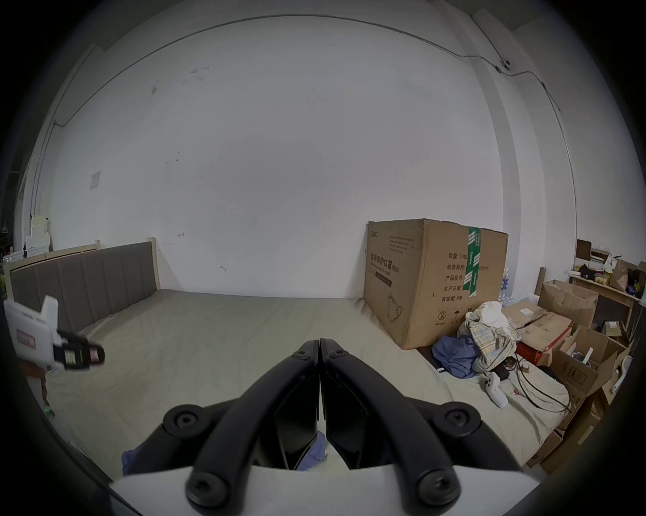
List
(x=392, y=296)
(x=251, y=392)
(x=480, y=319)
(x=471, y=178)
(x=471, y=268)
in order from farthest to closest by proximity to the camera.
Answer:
(x=471, y=178)
(x=392, y=296)
(x=471, y=268)
(x=480, y=319)
(x=251, y=392)

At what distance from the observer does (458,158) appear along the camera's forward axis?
114.1cm

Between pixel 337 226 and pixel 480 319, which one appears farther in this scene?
pixel 337 226

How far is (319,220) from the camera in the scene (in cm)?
115.4

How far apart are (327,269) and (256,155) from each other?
863 millimetres

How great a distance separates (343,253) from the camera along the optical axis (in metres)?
1.201

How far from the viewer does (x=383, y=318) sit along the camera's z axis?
87.3 centimetres

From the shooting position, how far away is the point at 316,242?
1174mm

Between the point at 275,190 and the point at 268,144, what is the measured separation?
12.34 inches

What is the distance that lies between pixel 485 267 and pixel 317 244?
0.924m

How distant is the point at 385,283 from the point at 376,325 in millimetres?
209

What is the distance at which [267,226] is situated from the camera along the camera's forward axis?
44.55 inches

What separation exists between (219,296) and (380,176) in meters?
1.298

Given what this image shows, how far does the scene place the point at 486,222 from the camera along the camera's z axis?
49.45 inches

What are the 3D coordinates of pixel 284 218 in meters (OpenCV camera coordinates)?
(-0.237, -0.247, 1.132)

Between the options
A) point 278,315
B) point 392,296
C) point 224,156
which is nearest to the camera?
point 392,296

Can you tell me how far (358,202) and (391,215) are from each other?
24.1 cm

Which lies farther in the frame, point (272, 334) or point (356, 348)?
point (272, 334)

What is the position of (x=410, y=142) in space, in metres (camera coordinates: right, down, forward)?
(0.617, -0.820, 1.103)

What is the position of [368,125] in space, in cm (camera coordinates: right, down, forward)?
(30.7, -90.0, 106.6)

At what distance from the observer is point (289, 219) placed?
3.729 ft

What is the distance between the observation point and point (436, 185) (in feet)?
3.831
